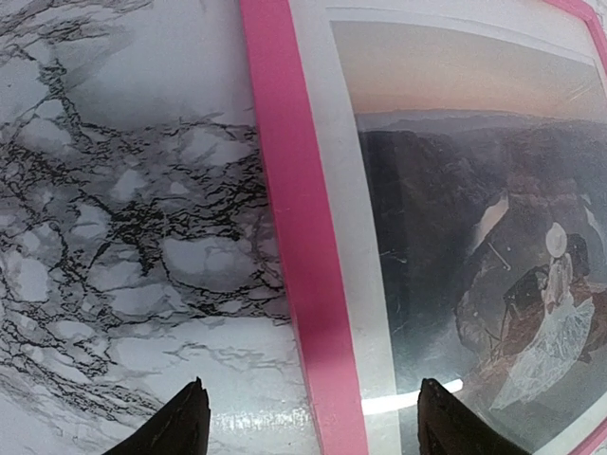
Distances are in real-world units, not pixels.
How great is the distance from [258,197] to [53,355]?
5.01 inches

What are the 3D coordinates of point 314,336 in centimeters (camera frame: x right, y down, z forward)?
(0.2, 4.1, 12.3)

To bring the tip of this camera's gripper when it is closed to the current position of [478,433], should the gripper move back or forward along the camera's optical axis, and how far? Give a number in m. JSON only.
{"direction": "back", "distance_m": 0.035}

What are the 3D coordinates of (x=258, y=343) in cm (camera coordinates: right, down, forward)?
(-2.2, 4.8, 13.3)

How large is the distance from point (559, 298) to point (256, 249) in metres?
0.187

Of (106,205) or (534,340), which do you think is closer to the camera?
(106,205)

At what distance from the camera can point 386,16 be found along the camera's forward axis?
144 mm

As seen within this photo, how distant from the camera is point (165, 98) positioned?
0.123 metres

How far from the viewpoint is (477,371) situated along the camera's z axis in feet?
0.482

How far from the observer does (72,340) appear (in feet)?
0.376

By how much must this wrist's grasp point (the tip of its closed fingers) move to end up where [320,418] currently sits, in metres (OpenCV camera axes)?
(0.004, 0.028, 0.033)

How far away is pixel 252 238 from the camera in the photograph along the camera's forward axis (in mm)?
132

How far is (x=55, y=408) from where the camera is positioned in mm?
111

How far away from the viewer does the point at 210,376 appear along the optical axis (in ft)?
0.421

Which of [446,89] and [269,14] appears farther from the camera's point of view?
[446,89]

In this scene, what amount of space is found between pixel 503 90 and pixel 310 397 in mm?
195

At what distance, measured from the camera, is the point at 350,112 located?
134 millimetres

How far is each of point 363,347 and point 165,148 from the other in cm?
12.2

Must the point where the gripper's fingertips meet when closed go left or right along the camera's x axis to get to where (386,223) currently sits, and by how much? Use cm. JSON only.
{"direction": "right", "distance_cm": 3.2}

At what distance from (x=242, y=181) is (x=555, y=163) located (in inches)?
7.42

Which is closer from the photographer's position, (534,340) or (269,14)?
(269,14)

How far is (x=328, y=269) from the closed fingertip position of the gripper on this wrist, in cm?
5.0

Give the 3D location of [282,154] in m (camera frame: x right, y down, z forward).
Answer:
(-0.011, -0.031, 0.119)

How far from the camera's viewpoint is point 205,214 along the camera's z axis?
0.419 ft

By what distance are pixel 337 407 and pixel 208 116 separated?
0.139 meters
